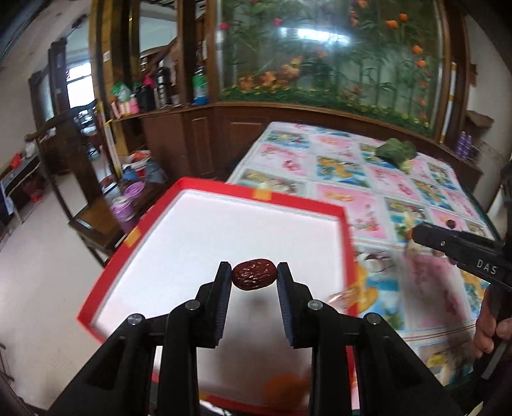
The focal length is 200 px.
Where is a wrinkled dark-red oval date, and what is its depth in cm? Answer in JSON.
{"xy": [251, 275], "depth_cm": 11.4}
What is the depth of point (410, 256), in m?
0.221
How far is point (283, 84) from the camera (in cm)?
113.7
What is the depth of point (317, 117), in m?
1.174
